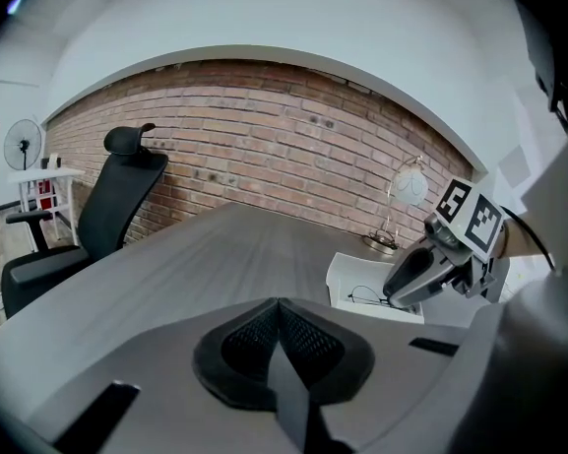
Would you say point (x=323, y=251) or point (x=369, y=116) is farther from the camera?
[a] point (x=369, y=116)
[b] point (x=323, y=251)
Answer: a
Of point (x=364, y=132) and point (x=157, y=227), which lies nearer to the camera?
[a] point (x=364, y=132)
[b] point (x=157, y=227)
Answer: a
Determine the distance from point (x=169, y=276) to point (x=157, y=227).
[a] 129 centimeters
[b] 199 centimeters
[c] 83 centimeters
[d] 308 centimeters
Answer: c
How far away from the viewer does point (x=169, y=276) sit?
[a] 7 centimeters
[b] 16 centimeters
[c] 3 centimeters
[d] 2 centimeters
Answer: b
